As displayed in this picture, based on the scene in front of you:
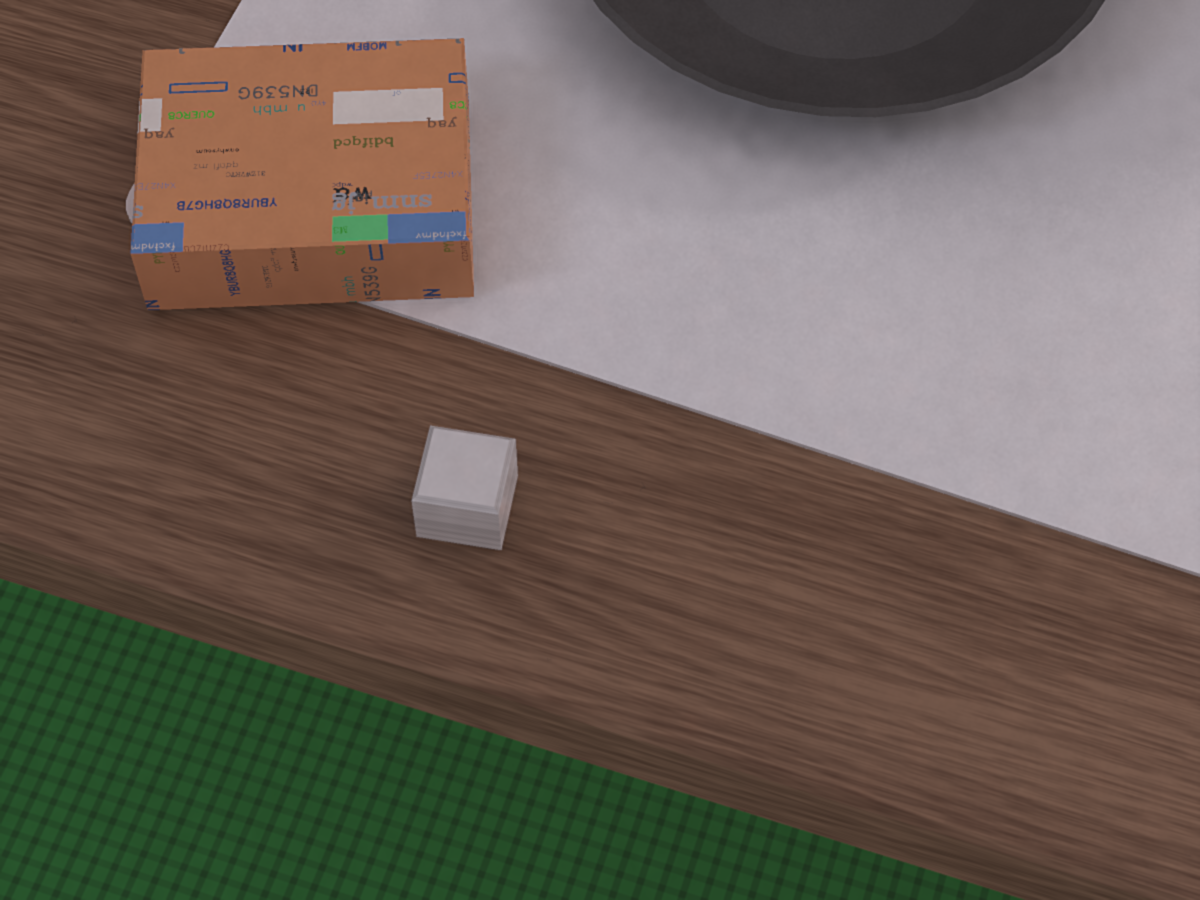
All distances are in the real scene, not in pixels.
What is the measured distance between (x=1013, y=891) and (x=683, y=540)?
117 mm

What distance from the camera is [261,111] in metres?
0.62

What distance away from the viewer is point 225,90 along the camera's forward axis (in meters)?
0.62

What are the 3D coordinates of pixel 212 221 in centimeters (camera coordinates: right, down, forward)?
(-9.9, -5.8, 59.9)

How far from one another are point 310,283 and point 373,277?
17mm

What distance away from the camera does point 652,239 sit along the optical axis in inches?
24.82

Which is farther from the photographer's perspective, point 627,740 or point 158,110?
point 158,110

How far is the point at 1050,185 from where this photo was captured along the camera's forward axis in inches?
25.17

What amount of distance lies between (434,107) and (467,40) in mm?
54

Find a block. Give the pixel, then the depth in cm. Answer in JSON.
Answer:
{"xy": [465, 487], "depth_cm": 57.0}

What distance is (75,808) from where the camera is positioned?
1.43 meters

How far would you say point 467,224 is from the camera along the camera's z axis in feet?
1.97

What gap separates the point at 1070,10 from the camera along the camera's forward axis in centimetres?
64.3

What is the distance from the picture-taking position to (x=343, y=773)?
1436 mm

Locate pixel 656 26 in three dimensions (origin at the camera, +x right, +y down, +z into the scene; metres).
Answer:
(0.015, -0.116, 0.643)

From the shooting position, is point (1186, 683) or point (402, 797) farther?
point (402, 797)

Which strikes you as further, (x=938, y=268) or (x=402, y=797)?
(x=402, y=797)

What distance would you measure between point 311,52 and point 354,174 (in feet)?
0.14
